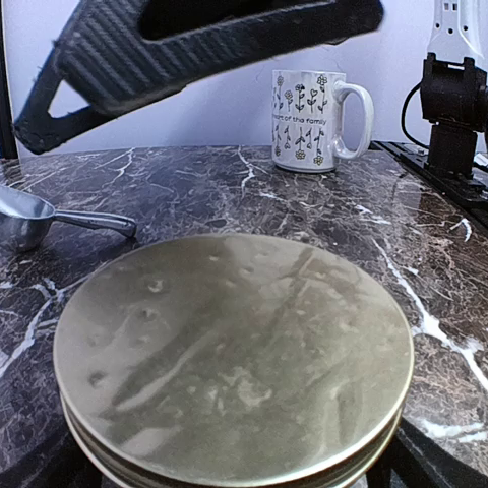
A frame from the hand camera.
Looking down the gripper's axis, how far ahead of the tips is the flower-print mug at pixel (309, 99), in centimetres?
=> 32.3 cm
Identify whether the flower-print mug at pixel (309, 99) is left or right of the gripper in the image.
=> Right
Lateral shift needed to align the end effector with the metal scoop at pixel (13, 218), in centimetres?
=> 15.1 cm to the left
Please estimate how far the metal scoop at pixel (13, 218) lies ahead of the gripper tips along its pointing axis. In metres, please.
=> 0.139 m
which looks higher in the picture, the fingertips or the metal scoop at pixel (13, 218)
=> The metal scoop at pixel (13, 218)
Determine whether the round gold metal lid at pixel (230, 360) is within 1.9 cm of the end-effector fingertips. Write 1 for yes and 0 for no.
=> 0
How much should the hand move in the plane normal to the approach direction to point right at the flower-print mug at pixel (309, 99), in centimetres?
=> 8.8 cm to the right and 9.1 cm up
